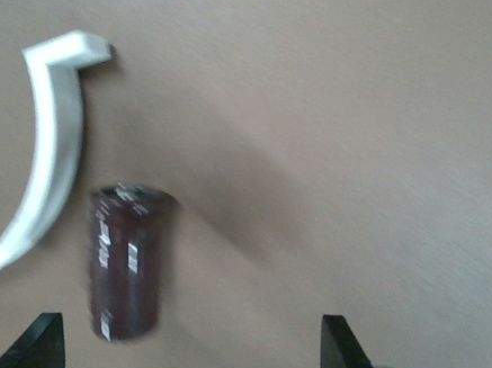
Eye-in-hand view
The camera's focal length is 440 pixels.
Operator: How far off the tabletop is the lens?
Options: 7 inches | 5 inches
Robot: 7 inches
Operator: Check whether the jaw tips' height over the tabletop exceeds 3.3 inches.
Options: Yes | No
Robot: No
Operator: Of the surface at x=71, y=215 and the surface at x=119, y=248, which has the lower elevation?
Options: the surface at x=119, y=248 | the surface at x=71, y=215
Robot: the surface at x=71, y=215
